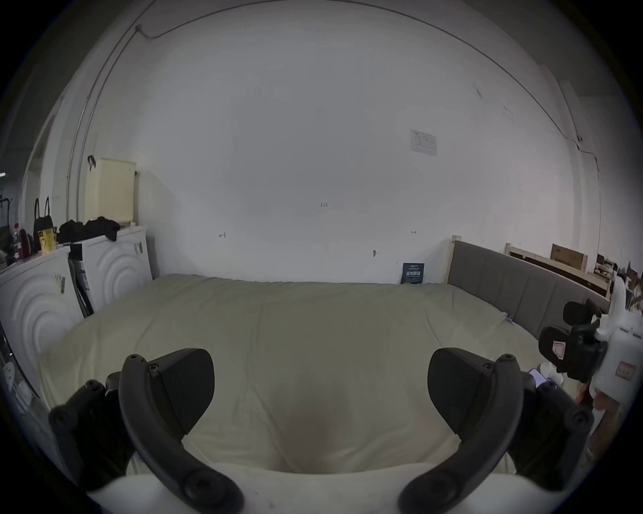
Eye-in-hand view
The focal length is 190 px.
Question: Which of the point at (333, 304) and the point at (188, 213) is at the greater distance from the camera?
Answer: The more distant is the point at (188, 213).

Question: Which of the point at (292, 287) and the point at (415, 326) is at the greater distance from the camera?
Answer: The more distant is the point at (292, 287).

Question: Which of the point at (486, 292) and the point at (192, 341) is at the greater distance from the camera?
Answer: The more distant is the point at (486, 292).

Question: Estimate the distance between the camera and the point at (306, 184).
Answer: I'd estimate 107.4 centimetres.

Question: Using depth, how far is the point at (188, 213) from the point at (333, 304)?
Answer: Around 110.7 centimetres.

Question: From the point at (415, 326), how far is the point at (292, 287)?
Answer: Straight line: 64.7 centimetres.

